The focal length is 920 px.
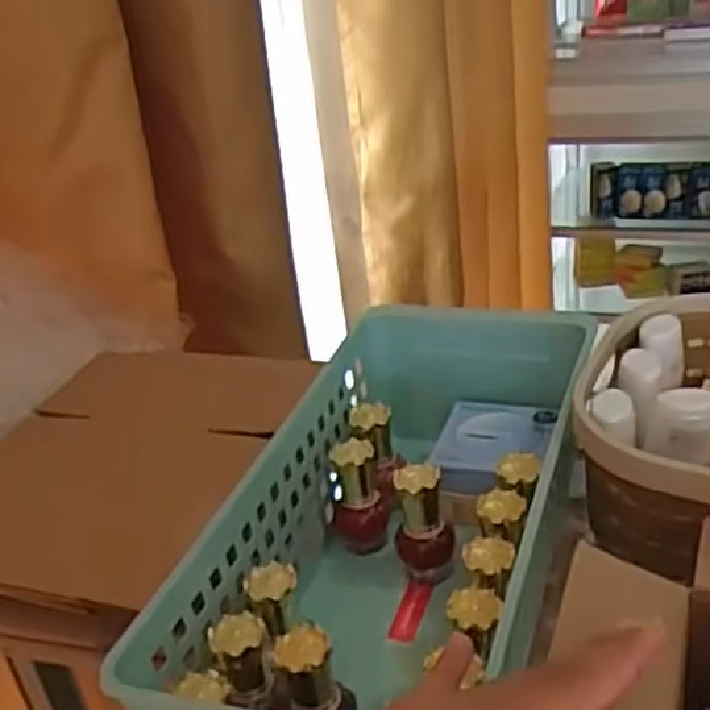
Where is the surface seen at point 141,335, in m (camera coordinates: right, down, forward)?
(-0.159, -0.015, 0.693)

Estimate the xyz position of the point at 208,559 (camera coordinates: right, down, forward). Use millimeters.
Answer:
(-61, 85, 382)

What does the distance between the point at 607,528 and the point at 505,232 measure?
1.011 m

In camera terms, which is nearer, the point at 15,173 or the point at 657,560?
the point at 657,560

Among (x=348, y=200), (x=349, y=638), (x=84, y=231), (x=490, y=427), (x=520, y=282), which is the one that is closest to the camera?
(x=349, y=638)

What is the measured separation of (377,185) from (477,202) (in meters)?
0.215

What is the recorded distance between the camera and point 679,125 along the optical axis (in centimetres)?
168.6

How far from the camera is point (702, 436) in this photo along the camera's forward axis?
1.313 ft

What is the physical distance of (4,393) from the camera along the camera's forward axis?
1.972 ft

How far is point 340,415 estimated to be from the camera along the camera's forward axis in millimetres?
496

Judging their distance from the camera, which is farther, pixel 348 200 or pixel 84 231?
pixel 348 200

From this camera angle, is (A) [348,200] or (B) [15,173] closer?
(B) [15,173]

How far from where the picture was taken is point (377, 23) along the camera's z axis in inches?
39.04

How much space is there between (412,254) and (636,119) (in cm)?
81.1

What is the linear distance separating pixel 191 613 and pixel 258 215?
412mm

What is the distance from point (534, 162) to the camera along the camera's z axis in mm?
1478

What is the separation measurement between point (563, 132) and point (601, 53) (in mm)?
154

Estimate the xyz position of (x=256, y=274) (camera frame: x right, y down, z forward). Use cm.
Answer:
(-7.8, -6.3, 73.4)

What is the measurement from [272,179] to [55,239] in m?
0.177

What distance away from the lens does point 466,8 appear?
44.77 inches

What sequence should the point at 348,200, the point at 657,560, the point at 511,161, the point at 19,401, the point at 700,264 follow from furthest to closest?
the point at 700,264 > the point at 511,161 > the point at 348,200 > the point at 19,401 > the point at 657,560

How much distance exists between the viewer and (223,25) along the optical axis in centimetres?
64.7

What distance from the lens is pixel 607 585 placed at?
31.4cm
